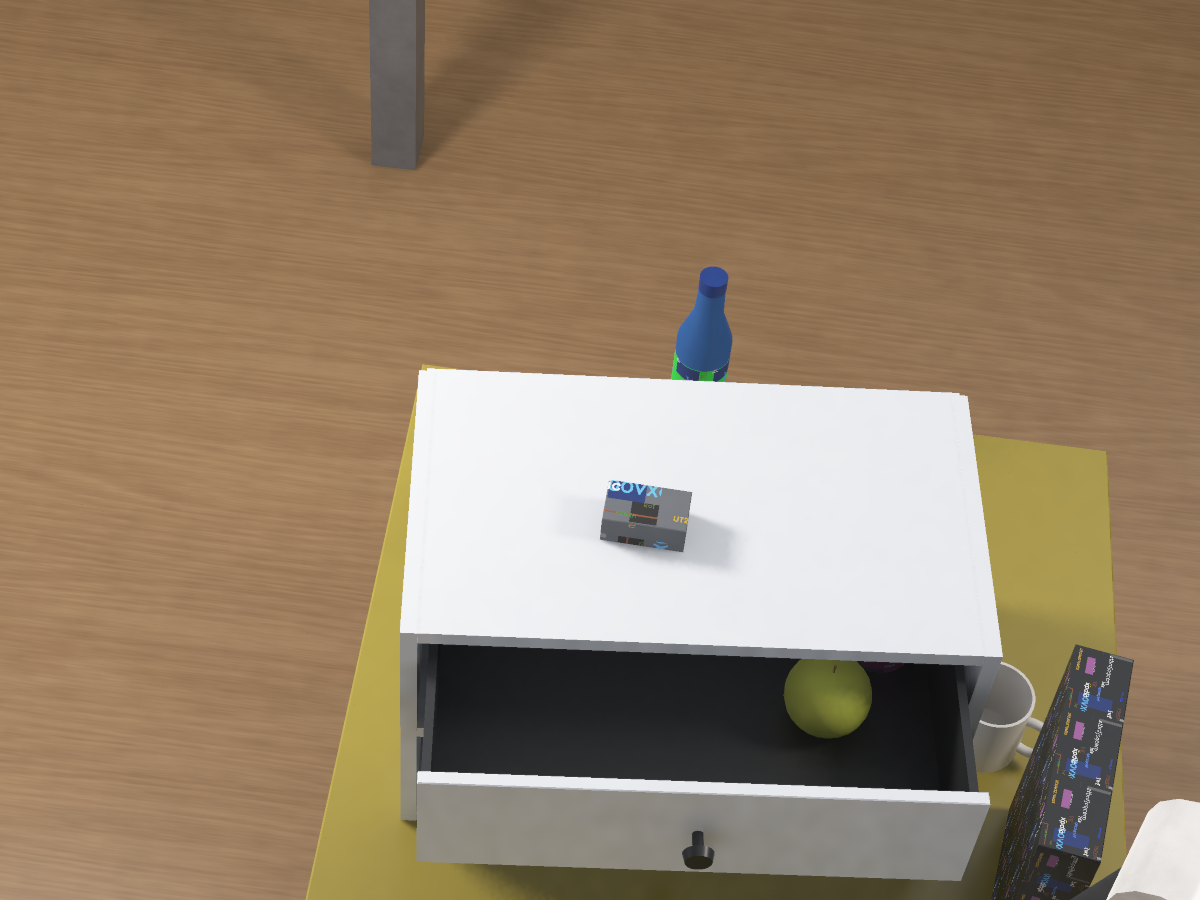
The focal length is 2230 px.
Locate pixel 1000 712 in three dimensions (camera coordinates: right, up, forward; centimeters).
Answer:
(40.9, -26.8, 227.4)

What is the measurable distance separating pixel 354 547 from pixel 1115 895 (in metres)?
1.70

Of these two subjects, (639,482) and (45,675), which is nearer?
(639,482)

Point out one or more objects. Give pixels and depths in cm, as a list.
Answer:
- box (1067, 784): 189.4 cm

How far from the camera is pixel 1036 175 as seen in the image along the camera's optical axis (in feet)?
12.25

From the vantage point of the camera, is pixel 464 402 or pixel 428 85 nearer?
pixel 464 402

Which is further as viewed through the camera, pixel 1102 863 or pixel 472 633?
pixel 1102 863

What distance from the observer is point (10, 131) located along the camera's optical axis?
11.932 feet

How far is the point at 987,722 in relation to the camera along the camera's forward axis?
2269 millimetres

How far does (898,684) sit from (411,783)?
1.538ft

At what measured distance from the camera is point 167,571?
3.10 m

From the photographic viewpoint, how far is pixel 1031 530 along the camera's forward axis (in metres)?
2.44

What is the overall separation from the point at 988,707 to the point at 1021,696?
59 millimetres

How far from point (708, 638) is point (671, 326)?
1.56 meters

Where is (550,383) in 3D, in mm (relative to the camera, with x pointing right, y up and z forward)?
(-47, 63, 2109)

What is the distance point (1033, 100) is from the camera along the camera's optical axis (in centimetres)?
385.5

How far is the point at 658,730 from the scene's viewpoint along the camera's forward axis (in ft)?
6.70

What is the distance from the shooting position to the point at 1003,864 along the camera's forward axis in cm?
211.4
